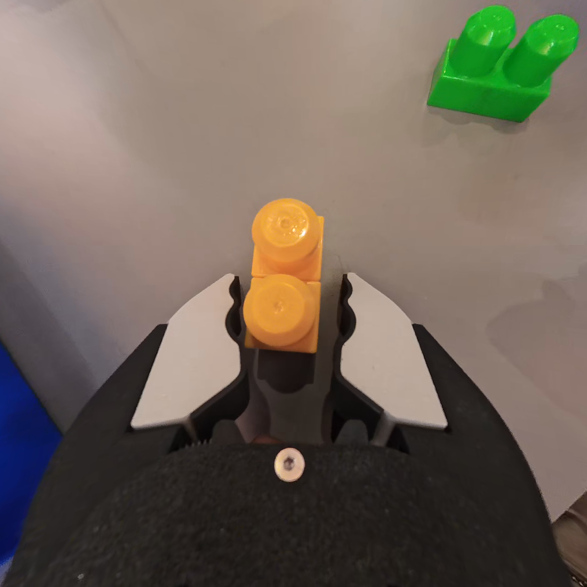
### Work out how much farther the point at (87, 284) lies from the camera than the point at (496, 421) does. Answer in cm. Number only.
9.3

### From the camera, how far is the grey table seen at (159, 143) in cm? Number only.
17.2

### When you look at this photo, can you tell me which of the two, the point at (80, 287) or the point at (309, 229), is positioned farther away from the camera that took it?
point at (80, 287)

